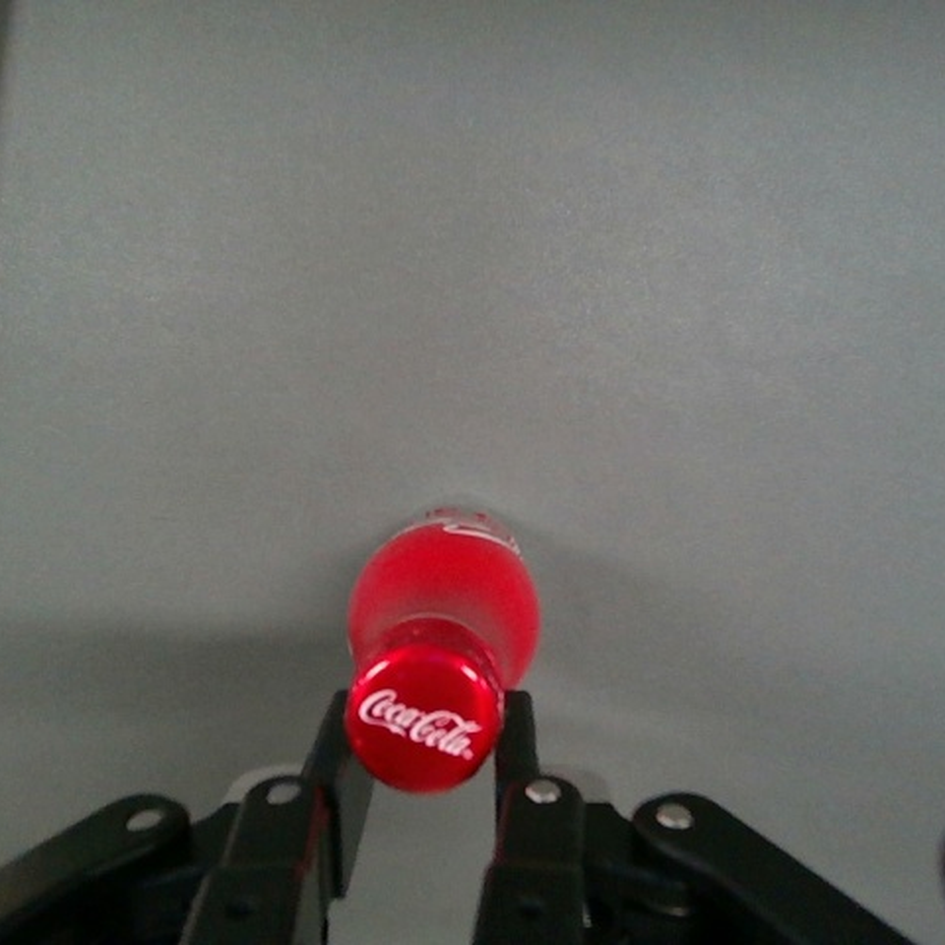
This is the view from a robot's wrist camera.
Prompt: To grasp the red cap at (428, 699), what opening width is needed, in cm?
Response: about 2.4 centimetres

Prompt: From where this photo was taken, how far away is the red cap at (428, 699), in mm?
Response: about 120 millimetres

